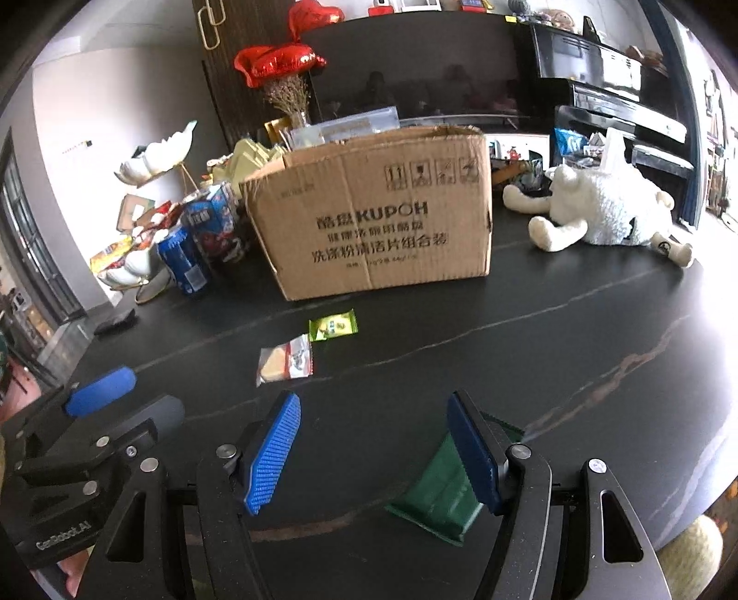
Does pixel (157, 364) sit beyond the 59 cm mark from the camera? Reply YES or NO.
NO
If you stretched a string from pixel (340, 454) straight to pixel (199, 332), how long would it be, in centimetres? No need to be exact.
About 26 cm
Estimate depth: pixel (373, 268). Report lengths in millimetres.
About 287 mm
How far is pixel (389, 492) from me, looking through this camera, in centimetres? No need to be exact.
About 16 cm
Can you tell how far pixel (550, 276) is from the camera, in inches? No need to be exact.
About 11 in
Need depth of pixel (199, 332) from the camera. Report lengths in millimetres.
About 327 mm
